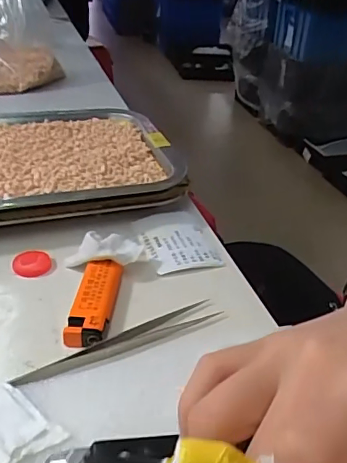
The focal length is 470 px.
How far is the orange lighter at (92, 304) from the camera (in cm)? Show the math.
Edge pixels: (109, 259), (79, 348)
True size across the line of sight ≈ 6.0 cm
Size in pixels = √((109 − 79)² + (348 − 259)²) = 94 px
Distance = focal length × true size ÷ size in pixels = 470 × 6.0 ÷ 94 = 30.0 cm
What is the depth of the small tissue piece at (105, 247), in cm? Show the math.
Edge pixels: (65, 259), (144, 256)
True size across the line of sight ≈ 5.5 cm
Size in pixels = √((144 − 65)² + (259 − 256)²) = 79 px
Distance = focal length × true size ÷ size in pixels = 470 × 5.5 ÷ 79 = 32.7 cm
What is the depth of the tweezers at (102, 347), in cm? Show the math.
Edge pixels: (7, 382), (206, 305)
True size across the line of sight ≈ 12.7 cm
Size in pixels = √((206 − 7)² + (382 − 305)²) = 213 px
Distance = focal length × true size ÷ size in pixels = 470 × 12.7 ÷ 213 = 28.0 cm
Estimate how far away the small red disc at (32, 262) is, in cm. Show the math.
Edge pixels: (11, 264), (53, 264)
True size across the line of sight ≈ 2.9 cm
Size in pixels = 53 − 11 = 42 px
Distance = focal length × true size ÷ size in pixels = 470 × 2.9 ÷ 42 = 32.5 cm
